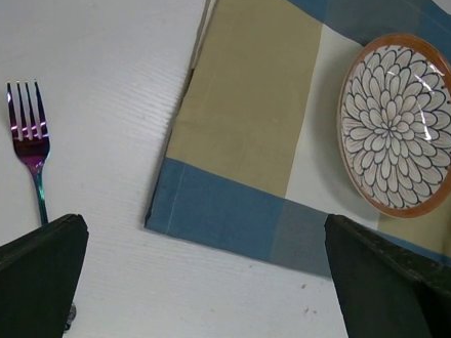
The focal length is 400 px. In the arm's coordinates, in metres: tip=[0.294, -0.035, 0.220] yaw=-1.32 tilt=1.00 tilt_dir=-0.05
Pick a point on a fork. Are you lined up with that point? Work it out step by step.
Fork: at (29, 139)
Going straight down, the gripper lands at: (109, 208)
Gap right in the image: about -0.063 m
Gap up in the image: about 0.055 m
Image right, in the arm's axes = (cos(yaw), sin(yaw)) = (cos(-1.32), sin(-1.32)) = (0.248, -0.969)
Image up, in the arm's axes = (-sin(yaw), cos(yaw)) = (0.969, 0.248)
Move = gap right * image right + gap up * image up = -0.063 * (0.248, -0.969) + 0.055 * (0.969, 0.248) = (0.038, 0.075) m
Goal = tip + move = (0.294, -0.035) + (0.038, 0.075) = (0.332, 0.040) m
Length of the move = sqrt(0.038^2 + 0.075^2) = 0.084 m
Lined up (within 0.02 m)? 0.084 >= 0.02, so no
